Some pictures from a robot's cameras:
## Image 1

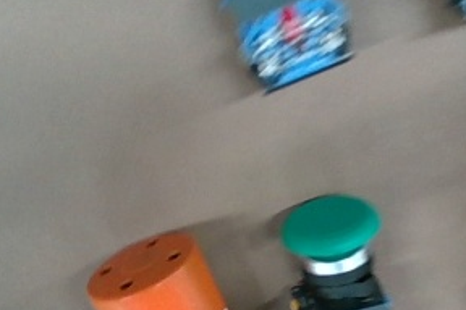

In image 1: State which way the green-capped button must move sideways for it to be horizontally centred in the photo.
left
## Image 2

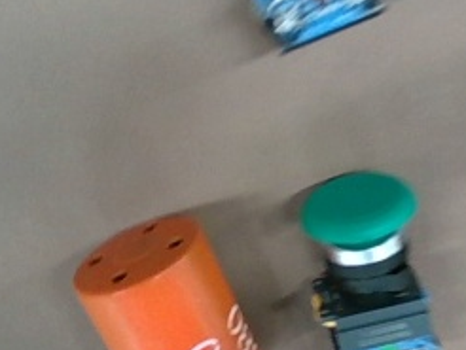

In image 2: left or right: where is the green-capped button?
right
